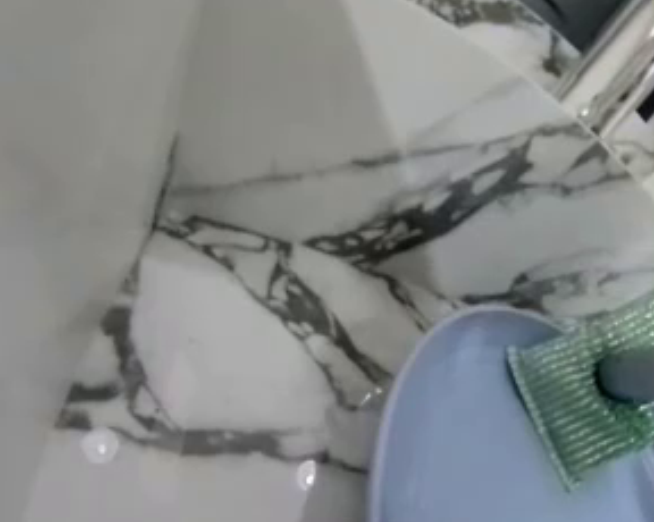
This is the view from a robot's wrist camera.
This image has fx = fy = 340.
Need the closer of pixel 530,375 and pixel 639,262 to the camera. -> pixel 530,375
Am I right that pixel 203,407 is closer to the camera than pixel 309,139, or not? -> yes
I want to know how far pixel 101,493 is from the camera. I need it in cm. -> 7.7
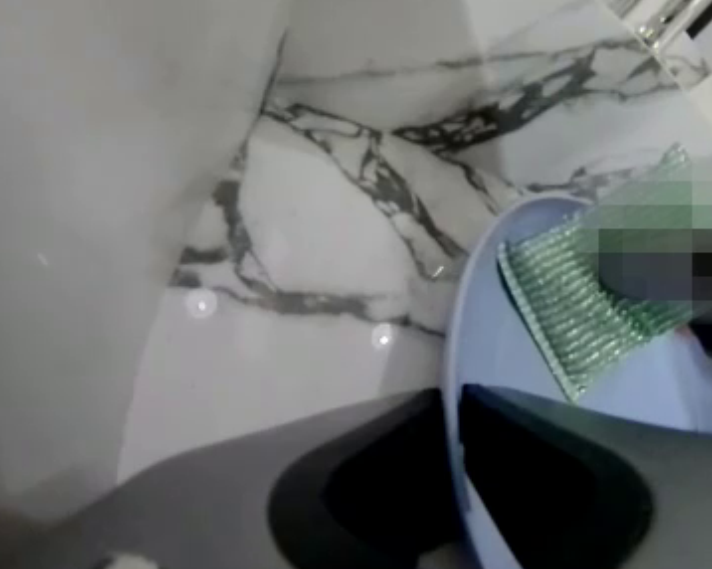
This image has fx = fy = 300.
Need the closer of pixel 205,382 and pixel 446,221 to the camera. -> pixel 205,382
I want to know how far pixel 601,327 is from the camera. I need it in cm. -> 12.4
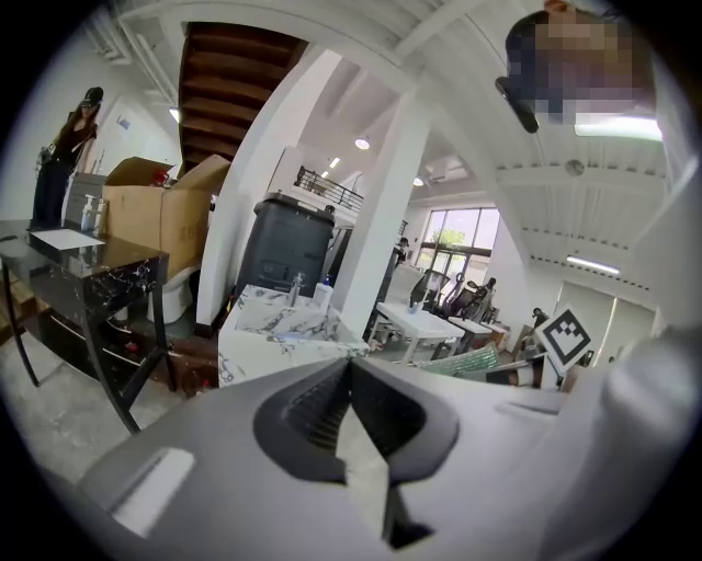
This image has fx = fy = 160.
Need the closer of pixel 415,212 and pixel 271,146 to the camera. -> pixel 271,146
I want to know how far pixel 244,238 is from the camera. I need it in cm. -> 129.7
